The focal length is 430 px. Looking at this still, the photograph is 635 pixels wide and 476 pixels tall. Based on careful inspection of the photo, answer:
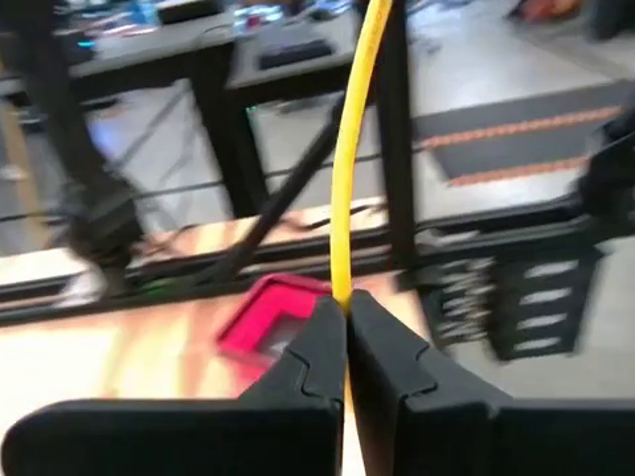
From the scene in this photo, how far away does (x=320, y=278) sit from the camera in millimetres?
530

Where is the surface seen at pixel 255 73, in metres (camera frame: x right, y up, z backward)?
(-0.120, 0.319, -0.828)

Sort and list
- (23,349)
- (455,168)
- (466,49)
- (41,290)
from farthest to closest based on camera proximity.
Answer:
1. (466,49)
2. (455,168)
3. (41,290)
4. (23,349)

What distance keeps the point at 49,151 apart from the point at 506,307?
0.556 meters

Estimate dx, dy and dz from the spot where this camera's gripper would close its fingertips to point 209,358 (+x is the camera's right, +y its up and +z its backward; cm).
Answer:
(-12.6, -11.3, -35.8)

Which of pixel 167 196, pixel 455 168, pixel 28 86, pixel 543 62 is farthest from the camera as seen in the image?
pixel 543 62

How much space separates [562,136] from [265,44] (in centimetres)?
193.5

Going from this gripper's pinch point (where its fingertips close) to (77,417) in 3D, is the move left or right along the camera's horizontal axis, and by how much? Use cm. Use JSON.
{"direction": "left", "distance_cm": 2.6}

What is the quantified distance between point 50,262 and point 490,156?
6.780 feet

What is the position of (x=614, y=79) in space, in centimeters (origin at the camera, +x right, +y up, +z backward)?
(188.1, 100.2, -275.5)

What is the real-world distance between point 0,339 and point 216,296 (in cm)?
29.7

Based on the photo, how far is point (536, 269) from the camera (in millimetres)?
521

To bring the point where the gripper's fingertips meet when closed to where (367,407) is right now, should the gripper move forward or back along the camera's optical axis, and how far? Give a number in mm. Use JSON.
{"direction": "back", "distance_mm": 31}

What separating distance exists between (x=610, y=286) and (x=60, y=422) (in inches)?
66.99

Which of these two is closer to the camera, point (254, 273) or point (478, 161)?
point (254, 273)

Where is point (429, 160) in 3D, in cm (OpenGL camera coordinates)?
(59.2, 41.1, -230.1)

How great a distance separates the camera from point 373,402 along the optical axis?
0.075 meters

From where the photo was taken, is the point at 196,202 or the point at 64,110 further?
the point at 196,202

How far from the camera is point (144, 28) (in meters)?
1.030

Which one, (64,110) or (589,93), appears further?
(589,93)

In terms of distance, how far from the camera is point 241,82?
815 millimetres

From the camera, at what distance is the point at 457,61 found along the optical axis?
3648 millimetres

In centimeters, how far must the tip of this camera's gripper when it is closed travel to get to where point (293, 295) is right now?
37.3

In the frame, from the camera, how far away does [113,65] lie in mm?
774

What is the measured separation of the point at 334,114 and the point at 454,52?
3.975 meters

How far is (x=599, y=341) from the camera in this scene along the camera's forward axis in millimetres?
1256

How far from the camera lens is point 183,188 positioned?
2.509m
